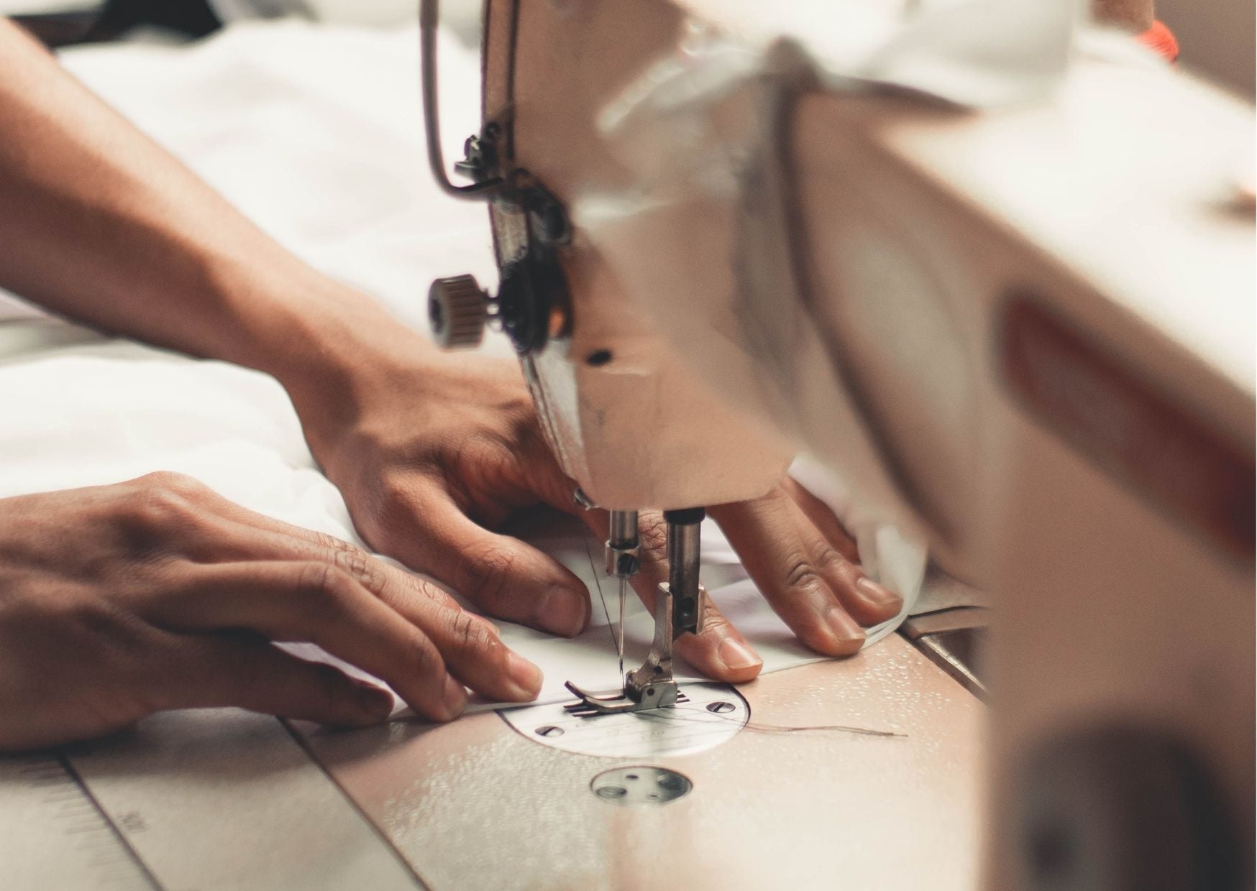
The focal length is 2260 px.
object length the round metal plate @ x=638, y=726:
5.4cm
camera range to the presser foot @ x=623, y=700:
50.1cm
